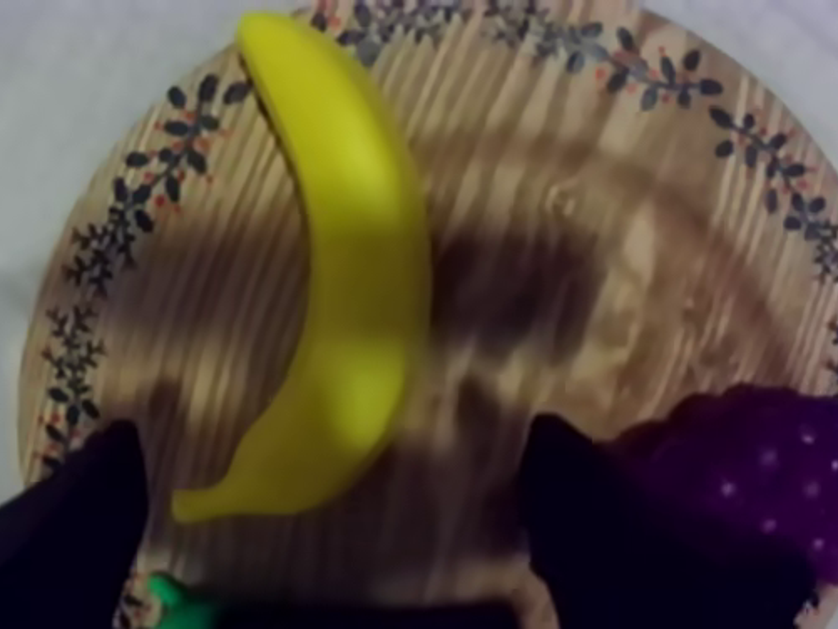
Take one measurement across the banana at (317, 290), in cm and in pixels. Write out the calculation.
Actual span ≈ 13.3 cm
Opposite edges: (286, 512), (350, 58)
Span in the image = √((350 - 286)² + (512 - 58)²) = 458 px
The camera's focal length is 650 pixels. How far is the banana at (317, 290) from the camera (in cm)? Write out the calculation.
Depth = focal length · actual span / span in the image = 650 · 13.3 / 458 = 18.9 cm
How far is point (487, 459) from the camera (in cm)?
20.6
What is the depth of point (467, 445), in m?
0.207
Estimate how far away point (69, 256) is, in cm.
20.2
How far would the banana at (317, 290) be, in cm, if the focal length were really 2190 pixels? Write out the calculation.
Depth = focal length · actual span / span in the image = 2190 · 13.3 / 458 = 63.6 cm
